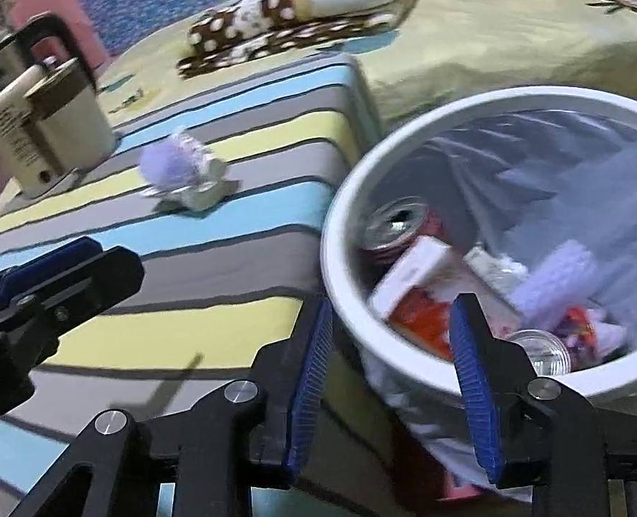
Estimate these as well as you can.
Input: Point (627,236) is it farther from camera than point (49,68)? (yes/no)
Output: No
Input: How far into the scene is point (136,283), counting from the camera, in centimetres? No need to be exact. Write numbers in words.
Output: Sixteen centimetres
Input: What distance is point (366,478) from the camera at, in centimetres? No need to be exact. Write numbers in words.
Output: Twenty-nine centimetres
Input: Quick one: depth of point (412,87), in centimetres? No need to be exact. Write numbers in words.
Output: Fifty-six centimetres
